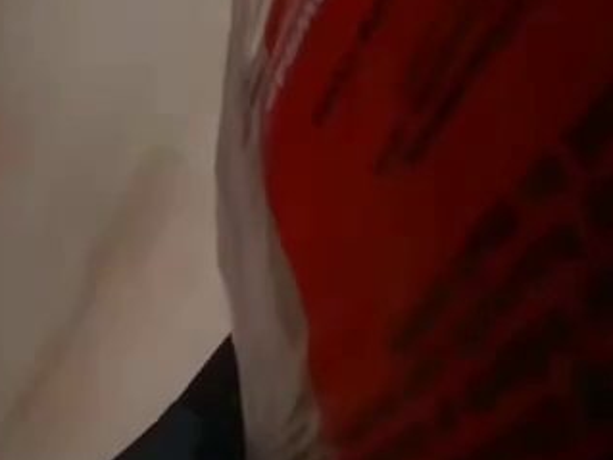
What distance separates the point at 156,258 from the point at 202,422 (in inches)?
9.00

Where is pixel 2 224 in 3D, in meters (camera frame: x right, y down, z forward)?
(-0.133, -0.003, 0.259)

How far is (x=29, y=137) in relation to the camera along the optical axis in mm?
274

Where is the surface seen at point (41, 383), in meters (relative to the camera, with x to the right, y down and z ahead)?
(-0.113, 0.066, 0.251)

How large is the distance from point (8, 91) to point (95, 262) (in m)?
0.09

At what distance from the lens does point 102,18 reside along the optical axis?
0.30 metres

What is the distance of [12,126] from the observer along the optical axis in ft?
0.89

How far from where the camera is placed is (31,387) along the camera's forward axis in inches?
9.79

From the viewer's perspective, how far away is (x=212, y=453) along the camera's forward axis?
61 mm

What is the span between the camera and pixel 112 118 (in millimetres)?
295

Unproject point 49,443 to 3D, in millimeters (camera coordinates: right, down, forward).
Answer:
(-108, 90, 247)

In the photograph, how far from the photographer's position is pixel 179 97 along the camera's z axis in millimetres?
315

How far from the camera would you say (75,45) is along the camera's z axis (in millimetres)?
295

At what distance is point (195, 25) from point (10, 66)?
9.9 cm

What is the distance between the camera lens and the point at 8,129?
27.0cm

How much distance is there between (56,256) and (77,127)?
6.3 cm
